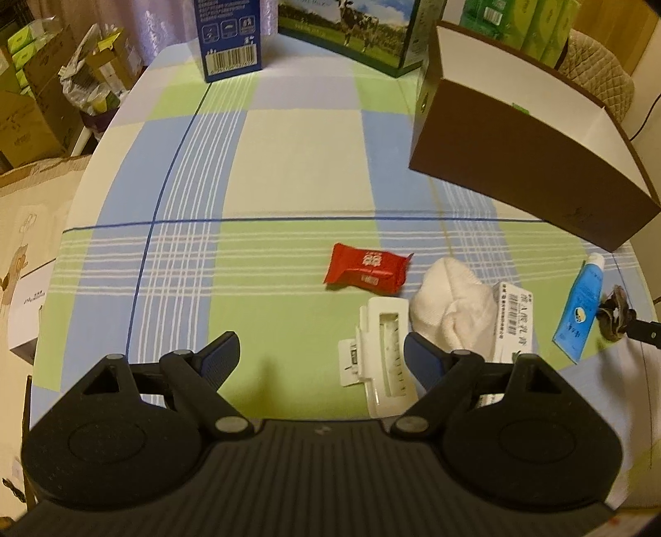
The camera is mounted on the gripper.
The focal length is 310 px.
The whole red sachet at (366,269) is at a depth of 233 mm.
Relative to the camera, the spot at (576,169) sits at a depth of 229 mm.
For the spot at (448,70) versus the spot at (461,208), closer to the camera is the spot at (461,208).
